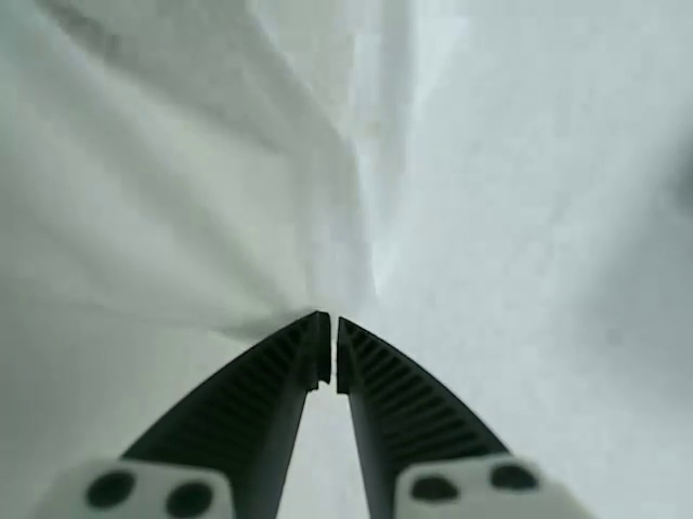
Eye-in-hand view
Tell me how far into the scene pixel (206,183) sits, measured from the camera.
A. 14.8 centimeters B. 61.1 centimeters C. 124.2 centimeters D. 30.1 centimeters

A.

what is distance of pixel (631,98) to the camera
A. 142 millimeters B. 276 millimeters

A.

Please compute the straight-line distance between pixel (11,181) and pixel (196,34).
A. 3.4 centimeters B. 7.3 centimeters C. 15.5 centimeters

B.

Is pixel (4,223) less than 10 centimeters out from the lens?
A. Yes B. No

B.

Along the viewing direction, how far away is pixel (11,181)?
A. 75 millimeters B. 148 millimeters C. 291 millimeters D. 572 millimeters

B.

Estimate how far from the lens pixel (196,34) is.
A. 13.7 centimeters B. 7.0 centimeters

A.

